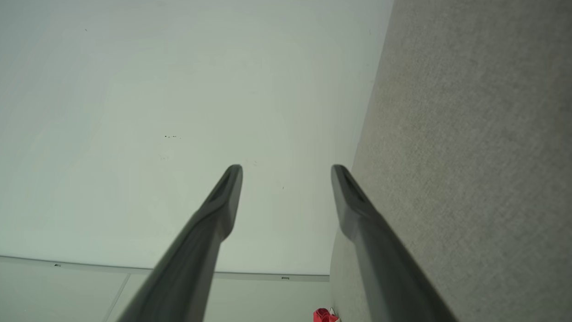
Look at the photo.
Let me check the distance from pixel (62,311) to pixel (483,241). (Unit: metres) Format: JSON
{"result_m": 1.407}

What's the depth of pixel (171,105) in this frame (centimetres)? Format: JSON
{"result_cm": 60.8}

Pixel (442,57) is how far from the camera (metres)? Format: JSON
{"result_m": 0.193}

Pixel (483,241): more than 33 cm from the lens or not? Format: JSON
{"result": false}

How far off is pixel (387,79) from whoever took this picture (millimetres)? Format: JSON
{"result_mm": 305}

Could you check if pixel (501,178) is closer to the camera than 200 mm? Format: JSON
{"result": true}

